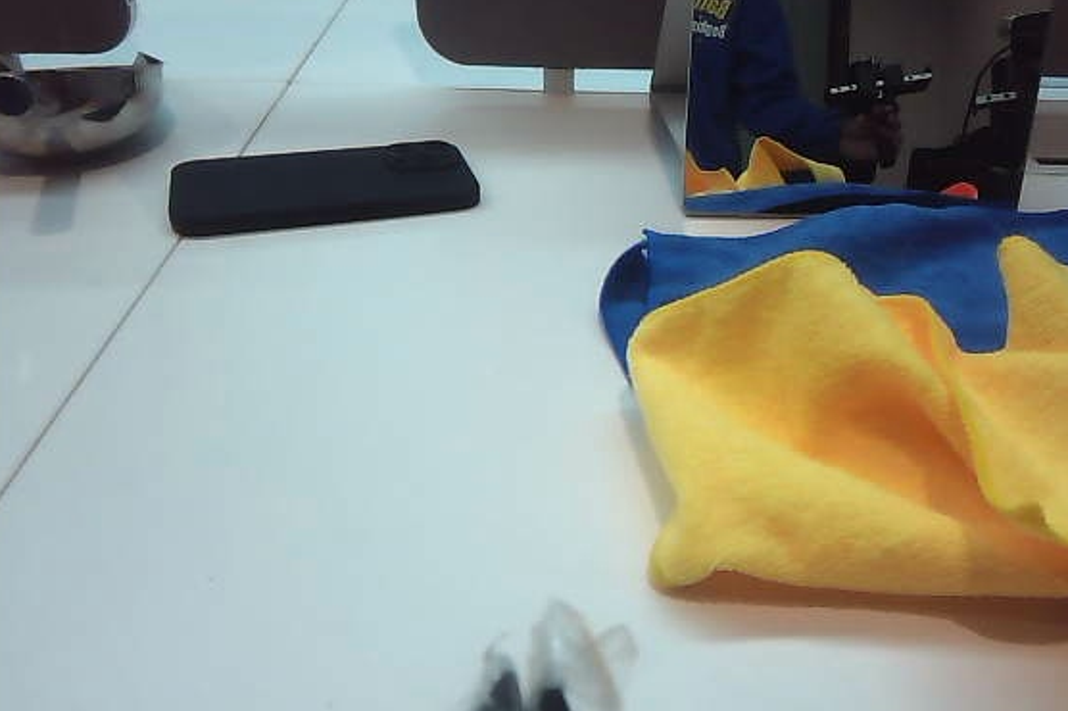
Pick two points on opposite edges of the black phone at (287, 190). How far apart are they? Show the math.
Physical size ≈ 16.0 cm
Opposite edges: (169, 201), (473, 175)
Size in the image = √((473 - 169)² + (201 - 175)²) = 305 px
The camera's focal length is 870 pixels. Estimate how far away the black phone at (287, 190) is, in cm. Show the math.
Depth = focal length × physical size / size in the image = 870 × 16.0 / 305 = 45.6 cm
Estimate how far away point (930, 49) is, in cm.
48.8
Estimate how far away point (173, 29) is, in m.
0.744
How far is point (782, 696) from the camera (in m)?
0.244
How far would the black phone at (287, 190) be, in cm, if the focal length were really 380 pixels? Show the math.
Depth = focal length × physical size / size in the image = 380 × 16.0 / 305 = 19.9 cm
